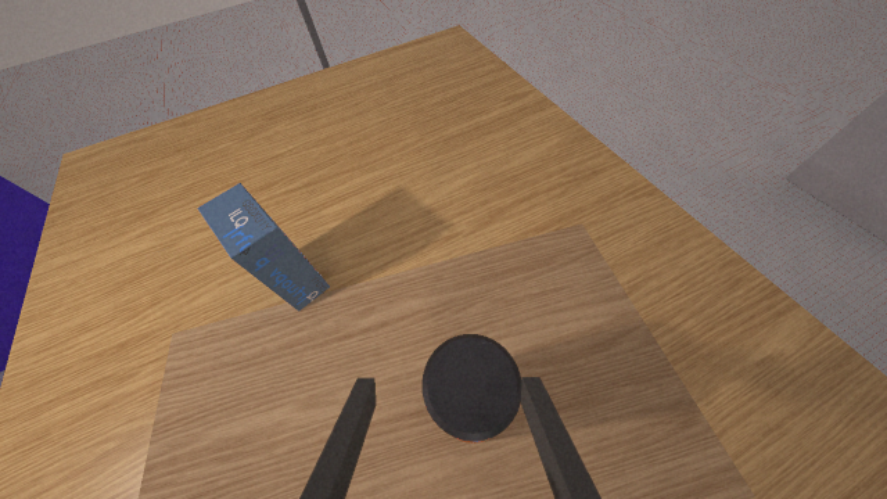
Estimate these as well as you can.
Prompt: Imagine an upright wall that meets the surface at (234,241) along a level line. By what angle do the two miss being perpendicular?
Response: 0°

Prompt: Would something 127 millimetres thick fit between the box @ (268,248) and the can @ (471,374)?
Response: Yes

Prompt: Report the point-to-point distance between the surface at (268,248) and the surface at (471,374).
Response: 214 millimetres

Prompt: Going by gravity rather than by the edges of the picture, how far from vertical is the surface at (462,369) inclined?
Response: 90°

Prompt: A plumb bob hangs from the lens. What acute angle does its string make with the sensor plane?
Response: 58°

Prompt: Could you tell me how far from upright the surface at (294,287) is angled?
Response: 0°

